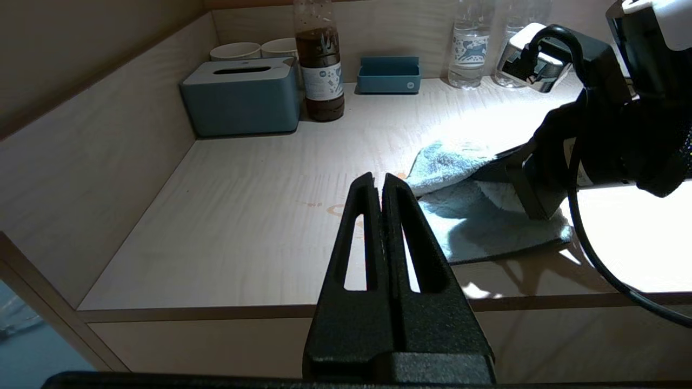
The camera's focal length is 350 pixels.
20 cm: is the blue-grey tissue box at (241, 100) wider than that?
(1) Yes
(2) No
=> 2
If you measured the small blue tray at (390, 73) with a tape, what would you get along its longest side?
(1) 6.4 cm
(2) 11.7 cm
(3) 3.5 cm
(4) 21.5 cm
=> 2
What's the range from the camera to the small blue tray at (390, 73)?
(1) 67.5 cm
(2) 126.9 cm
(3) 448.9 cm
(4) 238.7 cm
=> 1
